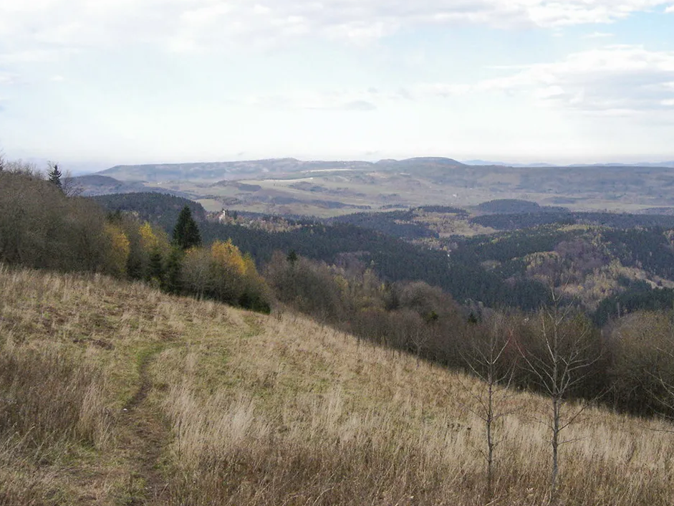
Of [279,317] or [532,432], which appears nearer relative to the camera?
[532,432]

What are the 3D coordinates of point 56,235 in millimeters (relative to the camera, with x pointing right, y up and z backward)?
(-15921, 998, -29575)

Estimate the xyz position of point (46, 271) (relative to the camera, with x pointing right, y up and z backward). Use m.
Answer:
(-12.13, -0.76, -21.80)

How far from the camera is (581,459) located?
293 inches

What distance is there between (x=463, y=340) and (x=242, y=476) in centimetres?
3675

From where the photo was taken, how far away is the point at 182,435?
6.89 m

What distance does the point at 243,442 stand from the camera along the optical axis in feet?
20.7

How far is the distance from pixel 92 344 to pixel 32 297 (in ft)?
12.4

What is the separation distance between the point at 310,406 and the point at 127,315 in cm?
809

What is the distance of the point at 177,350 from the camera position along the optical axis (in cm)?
1308

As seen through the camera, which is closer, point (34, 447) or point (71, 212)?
point (34, 447)

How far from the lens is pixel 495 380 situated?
7497 mm

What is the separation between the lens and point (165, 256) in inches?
1704

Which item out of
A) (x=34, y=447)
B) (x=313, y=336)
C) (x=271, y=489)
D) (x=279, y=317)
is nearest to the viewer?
(x=271, y=489)

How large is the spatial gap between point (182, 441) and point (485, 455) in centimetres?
386

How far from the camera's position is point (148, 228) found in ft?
179

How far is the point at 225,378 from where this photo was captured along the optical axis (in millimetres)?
11473

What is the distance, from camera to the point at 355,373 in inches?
600

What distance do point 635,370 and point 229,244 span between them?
1662 inches

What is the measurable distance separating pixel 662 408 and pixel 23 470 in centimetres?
3464

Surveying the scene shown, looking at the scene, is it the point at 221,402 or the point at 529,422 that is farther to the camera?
the point at 529,422

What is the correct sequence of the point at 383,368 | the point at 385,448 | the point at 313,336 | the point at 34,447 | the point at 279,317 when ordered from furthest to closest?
the point at 279,317, the point at 313,336, the point at 383,368, the point at 385,448, the point at 34,447

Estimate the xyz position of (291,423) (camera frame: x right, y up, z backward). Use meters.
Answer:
(-0.75, -2.89, -8.69)
